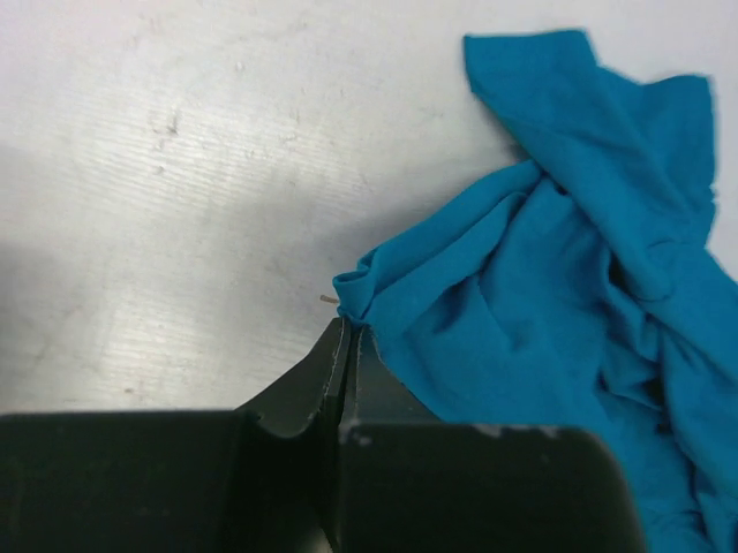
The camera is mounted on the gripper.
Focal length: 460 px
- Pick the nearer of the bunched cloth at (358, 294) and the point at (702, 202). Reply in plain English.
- The bunched cloth at (358, 294), I think.
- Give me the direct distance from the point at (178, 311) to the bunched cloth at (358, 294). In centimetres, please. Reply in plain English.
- About 13.8 centimeters apart.
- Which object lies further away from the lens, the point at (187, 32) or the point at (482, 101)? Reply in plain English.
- The point at (482, 101) is further.
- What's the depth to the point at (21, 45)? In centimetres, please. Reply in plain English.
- Somewhere near 21.4 centimeters.
